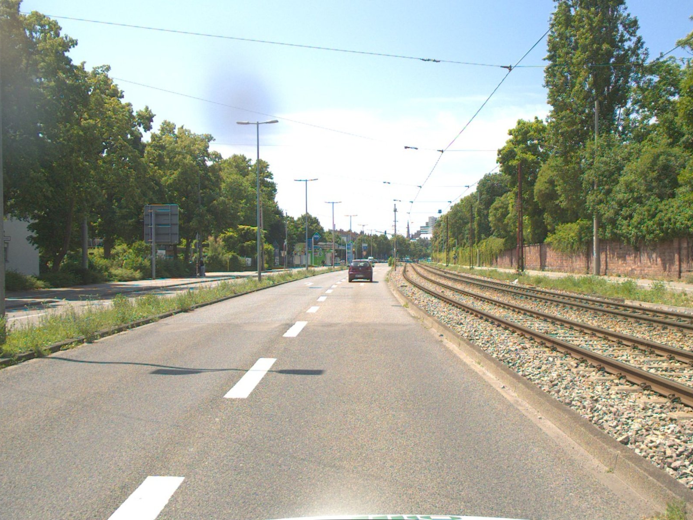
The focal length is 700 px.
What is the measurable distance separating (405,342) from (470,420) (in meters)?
6.60

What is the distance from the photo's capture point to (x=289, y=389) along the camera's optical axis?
27.8ft

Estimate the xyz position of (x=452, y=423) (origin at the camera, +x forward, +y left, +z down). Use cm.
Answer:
(672, -102, 150)

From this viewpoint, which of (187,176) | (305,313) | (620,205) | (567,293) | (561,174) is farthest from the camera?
(187,176)

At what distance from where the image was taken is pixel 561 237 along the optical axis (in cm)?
5227

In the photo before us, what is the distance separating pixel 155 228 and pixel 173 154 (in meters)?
16.8

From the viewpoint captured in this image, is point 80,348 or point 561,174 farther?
point 561,174

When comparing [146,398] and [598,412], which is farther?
[146,398]

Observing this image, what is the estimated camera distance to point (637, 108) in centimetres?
4343

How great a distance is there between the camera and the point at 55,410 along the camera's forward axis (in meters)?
7.23

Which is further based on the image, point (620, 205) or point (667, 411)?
point (620, 205)

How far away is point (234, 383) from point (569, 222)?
5084cm

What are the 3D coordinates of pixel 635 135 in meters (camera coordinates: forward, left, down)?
(40.40, -16.90, -6.93)

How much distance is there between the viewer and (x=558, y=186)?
46.6 m

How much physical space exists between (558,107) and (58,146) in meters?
30.9

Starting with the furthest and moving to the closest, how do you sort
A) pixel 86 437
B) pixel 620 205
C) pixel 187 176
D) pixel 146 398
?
pixel 187 176 > pixel 620 205 > pixel 146 398 > pixel 86 437

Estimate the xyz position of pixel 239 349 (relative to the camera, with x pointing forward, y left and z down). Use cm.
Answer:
(1228, 186, 149)

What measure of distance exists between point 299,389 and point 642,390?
12.7 feet

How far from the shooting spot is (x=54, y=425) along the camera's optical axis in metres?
6.63

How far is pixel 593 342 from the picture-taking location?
1231 centimetres

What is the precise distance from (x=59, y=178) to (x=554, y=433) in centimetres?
3402

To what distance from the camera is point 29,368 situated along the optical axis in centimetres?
1013

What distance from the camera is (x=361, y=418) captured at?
22.7ft
